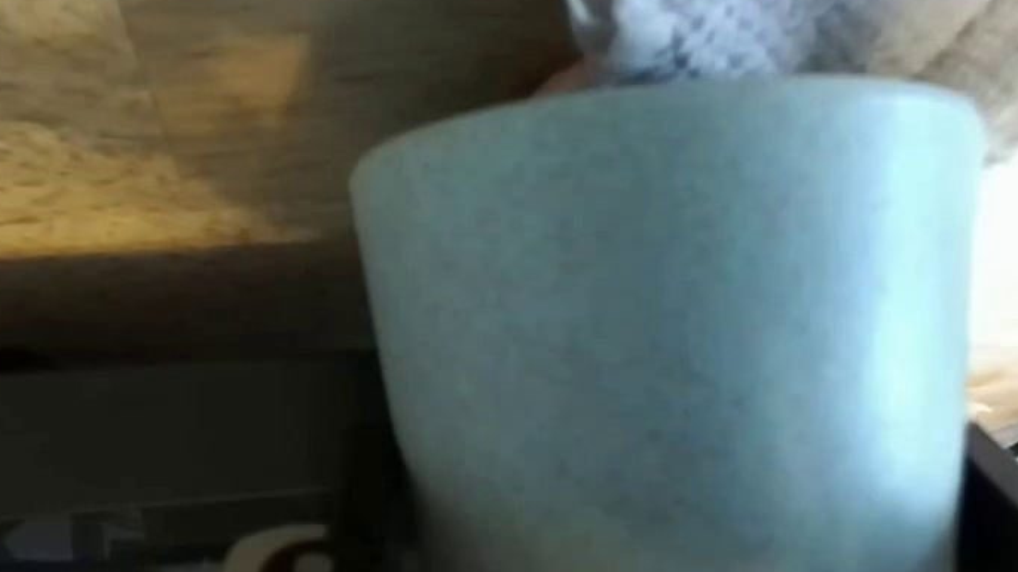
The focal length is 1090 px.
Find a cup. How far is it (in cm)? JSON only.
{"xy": [678, 338], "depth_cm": 11.6}
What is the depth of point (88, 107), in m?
0.157
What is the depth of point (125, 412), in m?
0.192
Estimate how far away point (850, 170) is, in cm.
11.4
